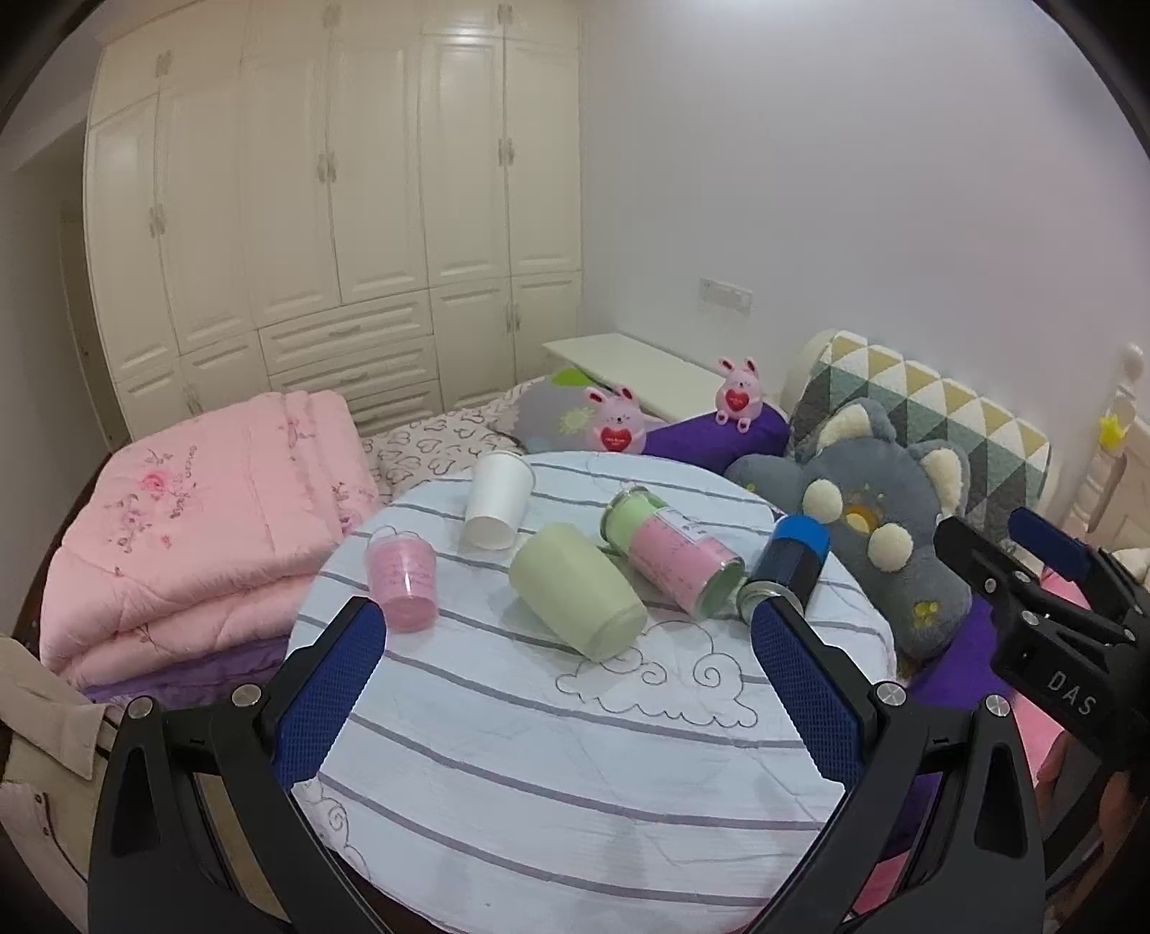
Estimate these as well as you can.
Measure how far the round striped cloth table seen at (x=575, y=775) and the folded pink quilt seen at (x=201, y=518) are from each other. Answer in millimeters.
~917 mm
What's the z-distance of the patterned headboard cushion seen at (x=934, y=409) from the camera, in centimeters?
~71.4 cm
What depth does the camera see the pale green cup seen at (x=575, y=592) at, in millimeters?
~323 mm
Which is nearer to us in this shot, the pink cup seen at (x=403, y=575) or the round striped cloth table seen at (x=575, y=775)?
the round striped cloth table
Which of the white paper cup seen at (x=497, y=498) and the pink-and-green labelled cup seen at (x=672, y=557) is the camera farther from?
the white paper cup
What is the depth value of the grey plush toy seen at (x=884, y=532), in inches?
~26.8 in
